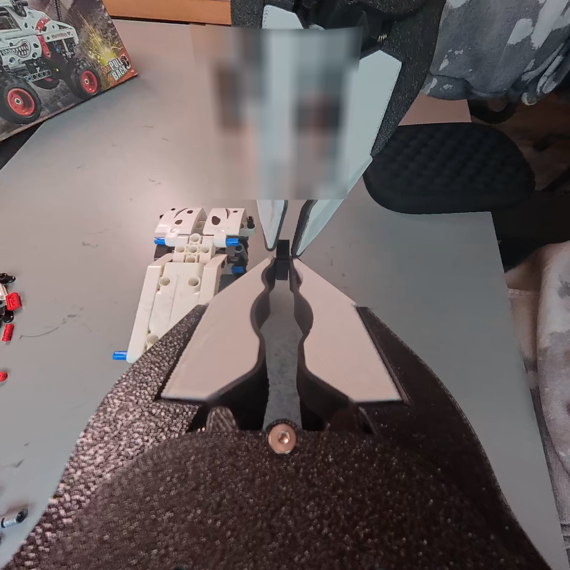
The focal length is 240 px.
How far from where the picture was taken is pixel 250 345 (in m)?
0.079

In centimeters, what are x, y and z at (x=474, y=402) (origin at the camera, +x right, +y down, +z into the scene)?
(14.7, 9.1, 18.6)

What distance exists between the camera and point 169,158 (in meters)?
0.302

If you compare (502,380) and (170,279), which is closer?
(170,279)

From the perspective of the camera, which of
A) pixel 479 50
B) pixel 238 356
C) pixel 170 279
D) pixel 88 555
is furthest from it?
pixel 479 50

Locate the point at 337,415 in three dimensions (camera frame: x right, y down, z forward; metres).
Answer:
(0.013, 0.032, 0.060)

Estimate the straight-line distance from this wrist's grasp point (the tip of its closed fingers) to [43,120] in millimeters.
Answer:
432

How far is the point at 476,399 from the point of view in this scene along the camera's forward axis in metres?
0.187

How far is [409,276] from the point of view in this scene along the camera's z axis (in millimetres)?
232

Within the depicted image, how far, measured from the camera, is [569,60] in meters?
0.199

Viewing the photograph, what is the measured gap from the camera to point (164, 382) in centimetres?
6.7

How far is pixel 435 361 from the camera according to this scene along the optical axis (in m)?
0.199

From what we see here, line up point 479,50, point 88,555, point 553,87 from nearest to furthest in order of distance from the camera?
point 88,555 → point 479,50 → point 553,87

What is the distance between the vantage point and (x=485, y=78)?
20.9cm

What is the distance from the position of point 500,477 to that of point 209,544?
22.6cm

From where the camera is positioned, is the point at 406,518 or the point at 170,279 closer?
the point at 406,518

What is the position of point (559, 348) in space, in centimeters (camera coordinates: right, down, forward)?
(20.4, 4.7, 17.7)

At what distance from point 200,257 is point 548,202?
476mm

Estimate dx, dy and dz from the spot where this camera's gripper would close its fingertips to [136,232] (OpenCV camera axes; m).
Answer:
(-0.160, -0.041, 0.104)

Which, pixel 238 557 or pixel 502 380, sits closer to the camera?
pixel 238 557

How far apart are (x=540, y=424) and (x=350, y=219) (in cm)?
22.9

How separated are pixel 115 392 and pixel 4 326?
0.836 feet

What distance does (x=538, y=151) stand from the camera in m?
1.217

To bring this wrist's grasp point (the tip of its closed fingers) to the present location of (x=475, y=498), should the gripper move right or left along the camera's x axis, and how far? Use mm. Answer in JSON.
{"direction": "right", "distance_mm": 37}

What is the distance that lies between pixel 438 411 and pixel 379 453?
0.074ft

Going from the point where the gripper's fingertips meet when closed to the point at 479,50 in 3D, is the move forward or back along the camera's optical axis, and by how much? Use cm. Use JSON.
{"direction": "forward", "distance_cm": 3.8}

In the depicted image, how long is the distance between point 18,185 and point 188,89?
258 millimetres
